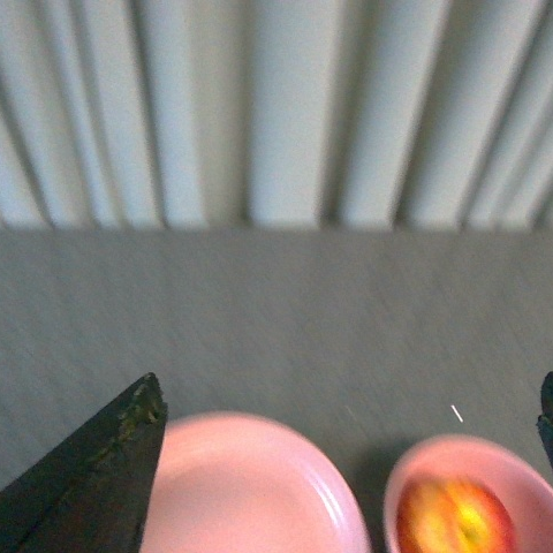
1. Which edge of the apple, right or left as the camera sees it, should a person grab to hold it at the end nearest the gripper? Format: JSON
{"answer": "left"}
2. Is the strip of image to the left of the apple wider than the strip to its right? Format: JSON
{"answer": "yes"}
